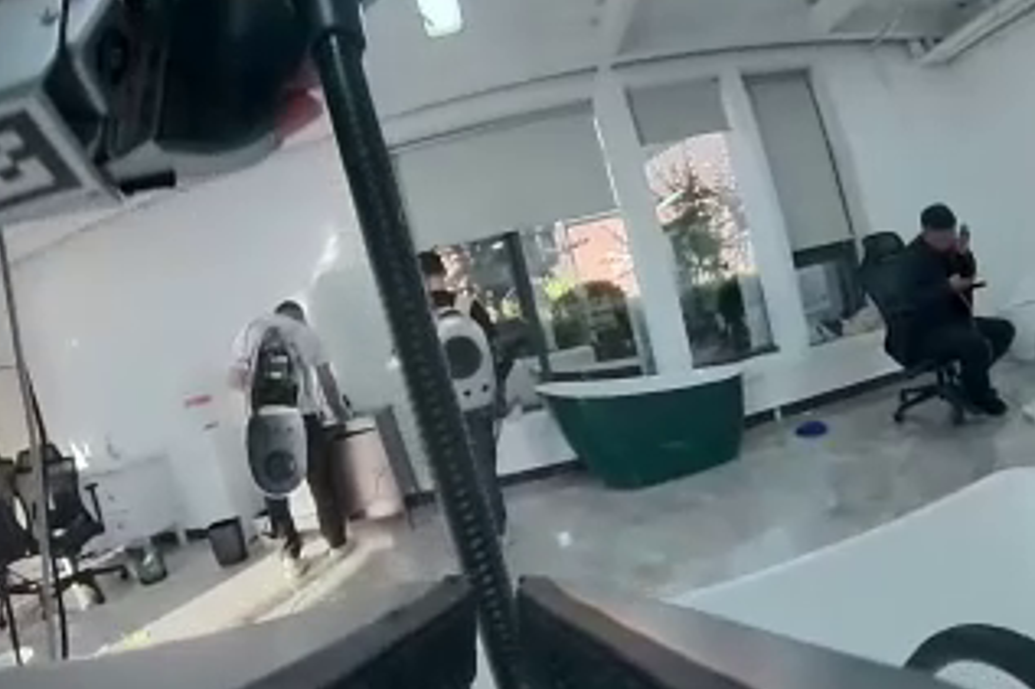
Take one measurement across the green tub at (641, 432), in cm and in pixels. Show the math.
Actual size ≈ 106.5 cm
Opposite edges: (567, 438), (743, 422)
Apparent size = √((743 - 567)² + (438 - 422)²) = 177 px
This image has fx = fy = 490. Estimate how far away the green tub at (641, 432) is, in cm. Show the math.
Depth = focal length × actual size / apparent size = 490 × 106.5 / 177 = 294.8 cm
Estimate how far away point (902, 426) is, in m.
2.410
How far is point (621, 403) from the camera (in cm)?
269.0
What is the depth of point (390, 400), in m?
3.423
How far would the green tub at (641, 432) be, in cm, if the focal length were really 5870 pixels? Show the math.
Depth = focal length × actual size / apparent size = 5870 × 106.5 / 177 = 3531.9 cm
